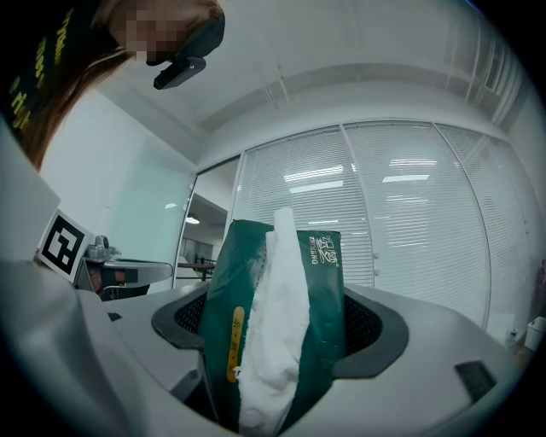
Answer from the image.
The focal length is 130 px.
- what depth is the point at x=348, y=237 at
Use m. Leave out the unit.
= 0.72
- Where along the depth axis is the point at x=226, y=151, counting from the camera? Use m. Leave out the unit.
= 1.60
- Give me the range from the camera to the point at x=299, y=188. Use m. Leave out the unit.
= 0.99
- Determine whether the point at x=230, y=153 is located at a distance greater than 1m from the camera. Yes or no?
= Yes.
